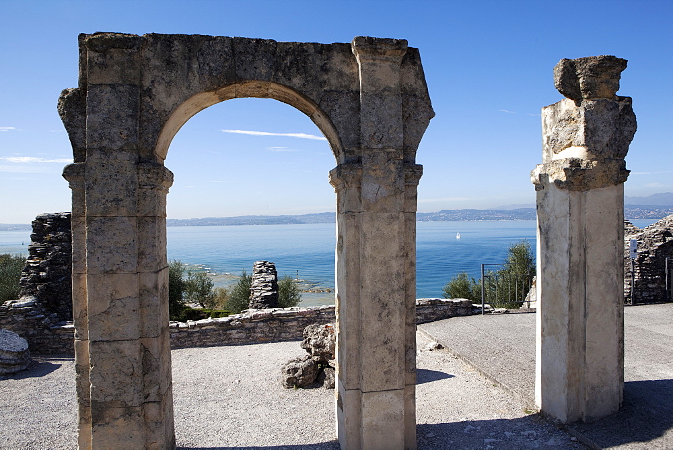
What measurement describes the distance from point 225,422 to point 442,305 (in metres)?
7.24

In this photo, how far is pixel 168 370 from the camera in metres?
4.72

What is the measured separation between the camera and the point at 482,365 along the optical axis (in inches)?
298

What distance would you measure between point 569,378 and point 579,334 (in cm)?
58

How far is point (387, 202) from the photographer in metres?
4.50

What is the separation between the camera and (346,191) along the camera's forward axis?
14.9 feet

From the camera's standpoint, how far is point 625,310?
11.3m

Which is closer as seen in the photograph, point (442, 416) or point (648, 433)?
point (648, 433)

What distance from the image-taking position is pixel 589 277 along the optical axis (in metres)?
5.22

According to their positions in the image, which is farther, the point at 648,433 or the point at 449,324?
the point at 449,324

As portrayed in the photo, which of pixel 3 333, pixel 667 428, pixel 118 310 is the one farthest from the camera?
pixel 3 333

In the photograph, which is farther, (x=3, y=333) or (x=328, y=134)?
(x=3, y=333)

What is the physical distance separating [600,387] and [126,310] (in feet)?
19.2

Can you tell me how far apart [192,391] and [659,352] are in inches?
346

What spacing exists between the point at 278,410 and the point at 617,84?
6613 millimetres

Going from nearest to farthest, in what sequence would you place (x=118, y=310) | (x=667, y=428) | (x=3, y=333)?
(x=118, y=310), (x=667, y=428), (x=3, y=333)

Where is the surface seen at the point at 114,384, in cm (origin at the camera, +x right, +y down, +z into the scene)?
(-231, 166, 422)

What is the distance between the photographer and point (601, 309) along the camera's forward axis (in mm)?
5254

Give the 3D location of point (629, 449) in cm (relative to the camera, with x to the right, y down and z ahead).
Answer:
(332, 254, 459)

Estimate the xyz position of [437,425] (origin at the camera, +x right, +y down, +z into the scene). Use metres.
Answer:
(1.41, 2.79, 5.64)

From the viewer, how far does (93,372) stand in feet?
13.8

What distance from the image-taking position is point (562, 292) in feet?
17.4

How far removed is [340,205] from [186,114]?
82.5 inches
